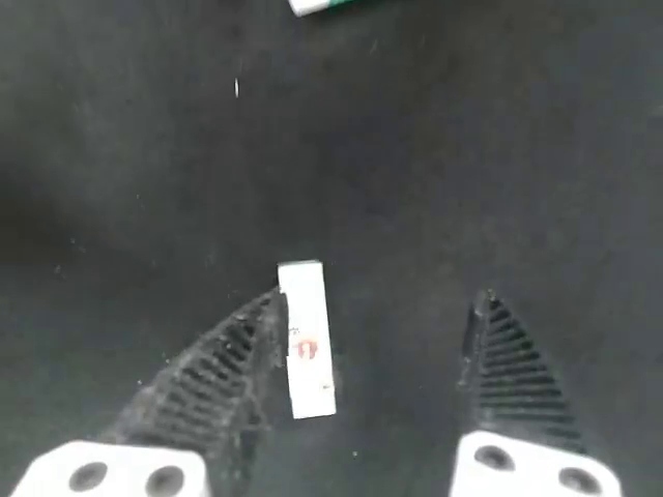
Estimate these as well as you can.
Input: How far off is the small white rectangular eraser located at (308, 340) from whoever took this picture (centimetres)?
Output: Looks like 19 centimetres.
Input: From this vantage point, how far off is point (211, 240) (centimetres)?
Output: 19 centimetres, roughly.
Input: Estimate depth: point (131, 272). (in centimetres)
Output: Depth: 19 centimetres.
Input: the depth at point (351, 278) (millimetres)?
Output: It's 199 millimetres away.
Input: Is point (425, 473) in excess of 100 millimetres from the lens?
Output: yes
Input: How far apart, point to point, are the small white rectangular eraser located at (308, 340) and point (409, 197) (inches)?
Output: I get 3 inches.
